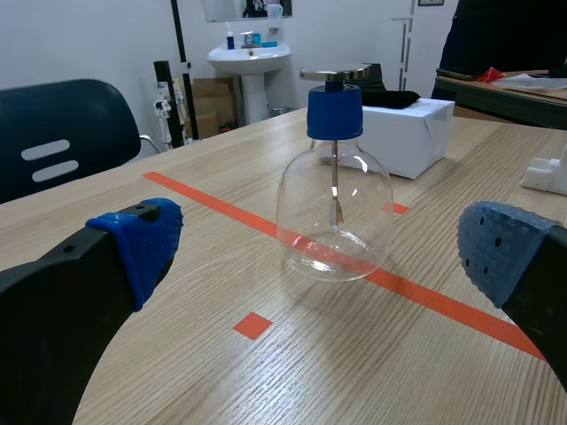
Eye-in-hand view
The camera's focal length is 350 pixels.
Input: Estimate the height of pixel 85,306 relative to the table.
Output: ~13.2 centimeters
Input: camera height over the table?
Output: ~18.3 centimeters
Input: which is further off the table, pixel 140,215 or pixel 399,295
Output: pixel 140,215
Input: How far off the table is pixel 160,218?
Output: ~13.4 centimeters
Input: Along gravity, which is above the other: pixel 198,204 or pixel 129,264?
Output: pixel 129,264
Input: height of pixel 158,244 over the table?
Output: ~12.8 centimeters
